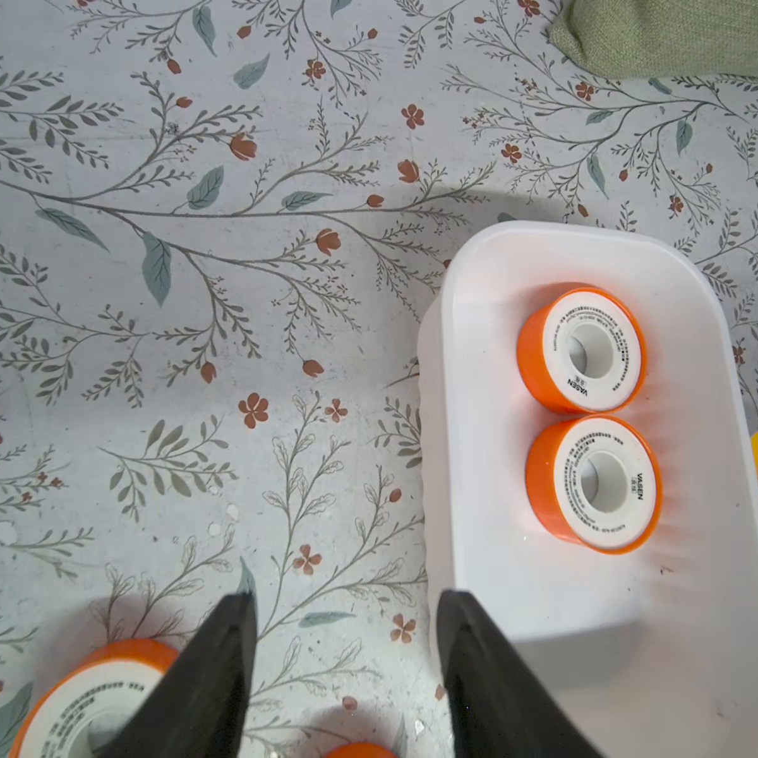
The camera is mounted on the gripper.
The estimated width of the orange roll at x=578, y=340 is 2.9 inches.
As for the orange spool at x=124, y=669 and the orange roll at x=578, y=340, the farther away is the orange roll.
